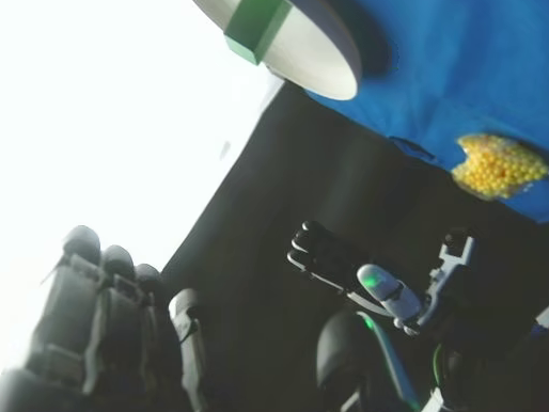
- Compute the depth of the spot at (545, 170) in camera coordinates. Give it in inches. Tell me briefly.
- Maybe 10.0 inches.
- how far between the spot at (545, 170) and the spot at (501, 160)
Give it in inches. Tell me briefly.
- It comes to 1.1 inches.
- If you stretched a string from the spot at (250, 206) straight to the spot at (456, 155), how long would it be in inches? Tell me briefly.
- 13.3 inches or so.
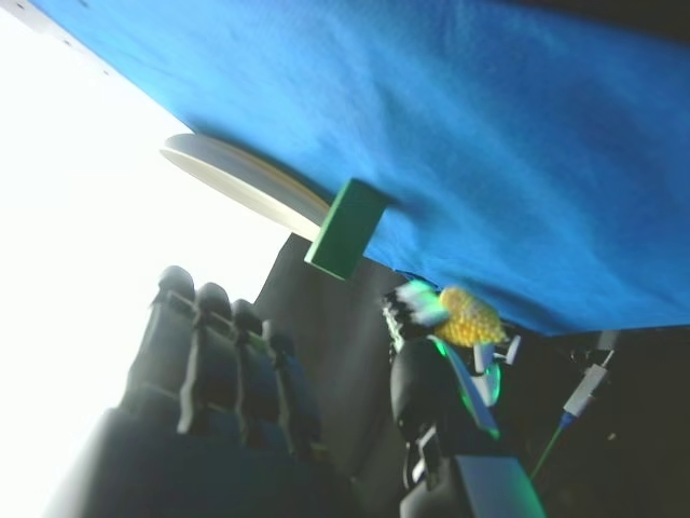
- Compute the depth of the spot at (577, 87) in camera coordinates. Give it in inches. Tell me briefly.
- Maybe 2.8 inches.
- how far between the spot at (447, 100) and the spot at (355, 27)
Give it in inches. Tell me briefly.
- It comes to 1.2 inches.
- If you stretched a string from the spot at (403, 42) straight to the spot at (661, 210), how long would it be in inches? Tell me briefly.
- 3.1 inches or so.
